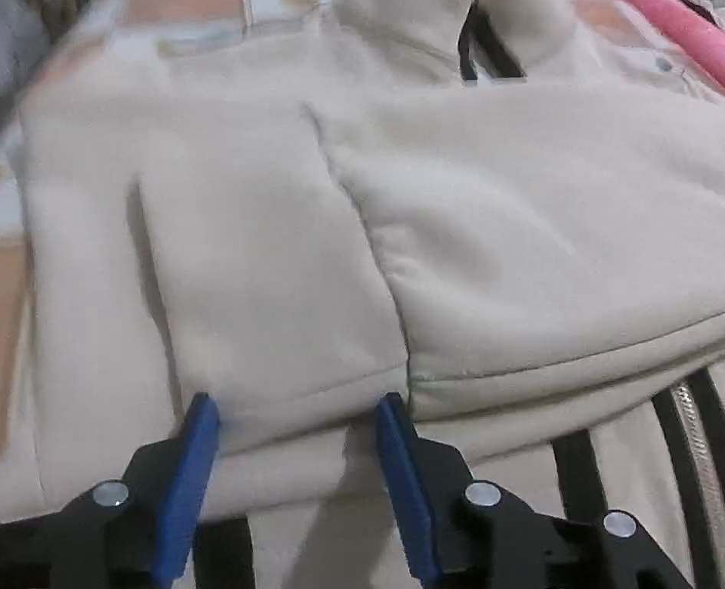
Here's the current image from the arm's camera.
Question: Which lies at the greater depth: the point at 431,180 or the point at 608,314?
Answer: point at 431,180

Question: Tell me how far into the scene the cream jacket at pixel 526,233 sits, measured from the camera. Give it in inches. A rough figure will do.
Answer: 6

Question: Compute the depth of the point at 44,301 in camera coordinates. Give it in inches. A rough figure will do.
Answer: 5

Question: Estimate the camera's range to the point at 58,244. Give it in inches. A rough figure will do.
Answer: 5

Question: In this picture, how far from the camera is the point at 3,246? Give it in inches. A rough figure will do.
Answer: 6

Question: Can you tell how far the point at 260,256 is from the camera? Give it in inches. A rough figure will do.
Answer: 5

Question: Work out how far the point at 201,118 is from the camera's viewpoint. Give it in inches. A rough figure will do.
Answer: 7

